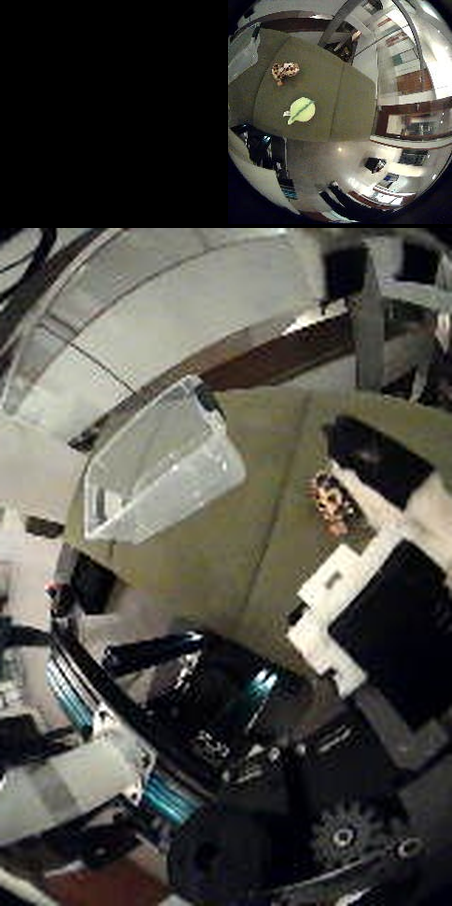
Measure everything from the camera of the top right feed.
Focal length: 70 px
1. Would you say the pale green toy seen at column 301, row 110 is behind the olive-green table seen at column 337, row 93, depth-wise, from the camera's view?
no
2. Camera-to-brown spotted toy animal seen at column 285, row 70 range? Use centimeters. Roughly is fine.
~27 centimeters
3. Depth check: which is nearer the camera, the spot at column 335, row 143 or the spot at column 375, row 142?
the spot at column 335, row 143
4. Seen from the camera, which is farther off, the spot at column 288, row 105 or the spot at column 335, row 120?
the spot at column 335, row 120
5. checking depth order, the spot at column 304, row 132 or the spot at column 359, row 87 nearer the camera?
the spot at column 304, row 132
6. How far do you reckon the spot at column 335, row 120 is from the pale green toy seen at column 301, row 110? Use centimeters. Roughly is fine.
~30 centimeters
7. Taking depth into account, what's the distance between the olive-green table seen at column 337, row 93 and the brown spotted toy animal seen at column 285, row 70? Use centimeters. Roughly is fine.
~40 centimeters
8. I'd like to know the distance between the spot at column 304, row 132 and the spot at column 288, row 105. Use centimeters. Roughly is fine.
~20 centimeters
